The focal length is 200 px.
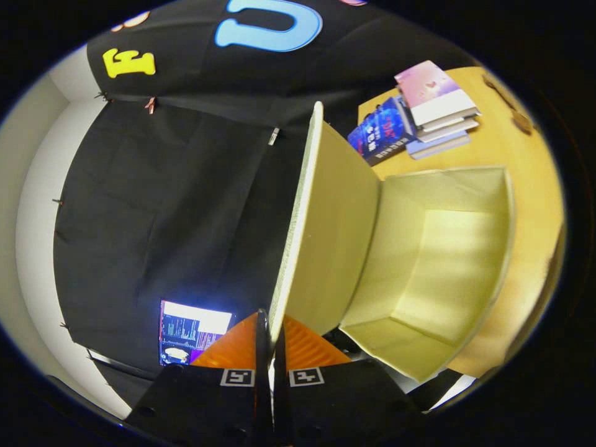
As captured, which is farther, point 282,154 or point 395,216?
point 282,154

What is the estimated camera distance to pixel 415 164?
1.390 feet

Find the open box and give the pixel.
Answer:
(446, 260)

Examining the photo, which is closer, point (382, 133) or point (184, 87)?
point (382, 133)

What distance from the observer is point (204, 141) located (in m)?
0.82

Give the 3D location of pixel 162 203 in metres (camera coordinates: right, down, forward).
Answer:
(-0.586, -0.109, 0.749)

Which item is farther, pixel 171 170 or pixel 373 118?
pixel 171 170

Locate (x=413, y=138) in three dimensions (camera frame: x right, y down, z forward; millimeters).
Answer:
(270, -223, 373)

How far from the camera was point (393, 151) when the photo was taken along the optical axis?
460 mm

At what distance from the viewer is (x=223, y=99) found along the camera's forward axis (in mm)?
742

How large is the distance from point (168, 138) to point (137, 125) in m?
0.23

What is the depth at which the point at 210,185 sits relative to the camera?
840 millimetres

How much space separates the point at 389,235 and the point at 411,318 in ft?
0.61

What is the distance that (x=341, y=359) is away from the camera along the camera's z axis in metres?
0.08

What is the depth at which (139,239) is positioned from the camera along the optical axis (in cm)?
69.7

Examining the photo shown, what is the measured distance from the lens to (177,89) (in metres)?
0.63

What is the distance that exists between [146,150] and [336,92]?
902 mm

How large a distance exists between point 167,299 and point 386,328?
82.5 cm
